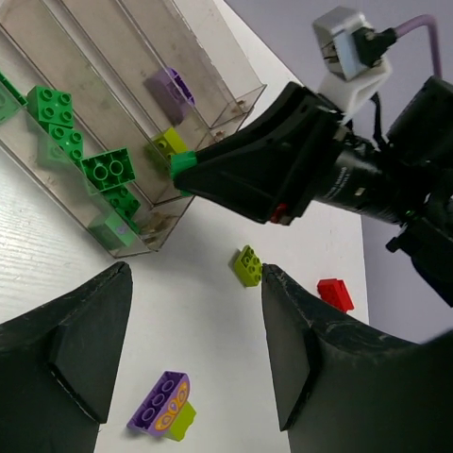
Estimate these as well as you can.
Looking at this photo, which side of the green lego seen at [248, 266] holds the purple brick seen at [152, 419], right or left?
=> left
Pushing the green lego seen at [248, 266] in a straight line until it touches the purple brick seen at [152, 419]: which way does the green lego seen at [248, 266] travel in the camera's view, left or right?
=> left
Is the sign of range_to(the purple brick seen at [152, 419]) minus range_to(the green lego seen at [248, 266]) positive or negative?
=> negative
If someone viewed this photo upside down, would the green lego seen at [248, 266] look lower than the purple brick seen at [152, 419] to them?
=> yes
